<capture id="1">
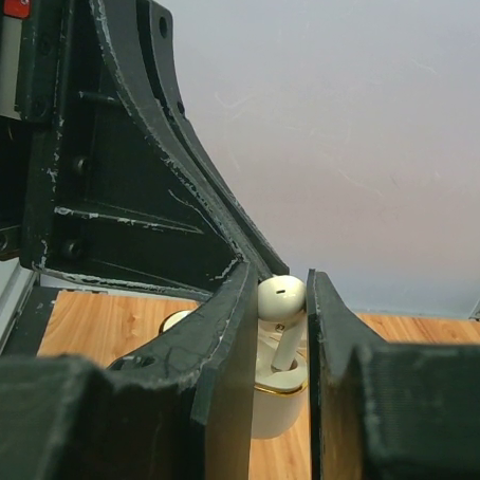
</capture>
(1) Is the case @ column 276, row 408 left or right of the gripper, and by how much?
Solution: 0.1 in to the left
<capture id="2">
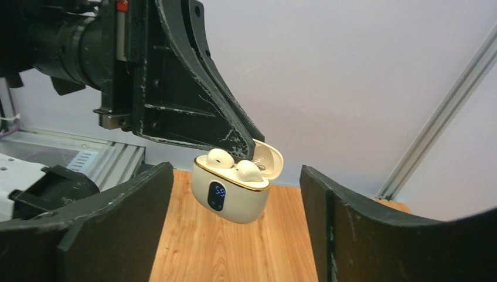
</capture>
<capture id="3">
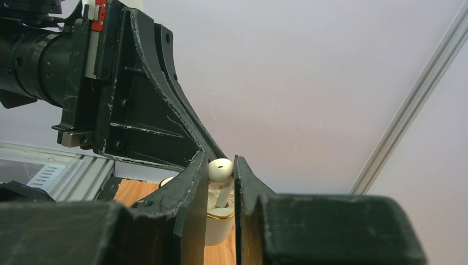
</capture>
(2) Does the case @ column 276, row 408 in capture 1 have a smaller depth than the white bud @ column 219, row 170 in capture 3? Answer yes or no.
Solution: no
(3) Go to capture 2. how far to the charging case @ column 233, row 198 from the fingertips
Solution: 0.7 in
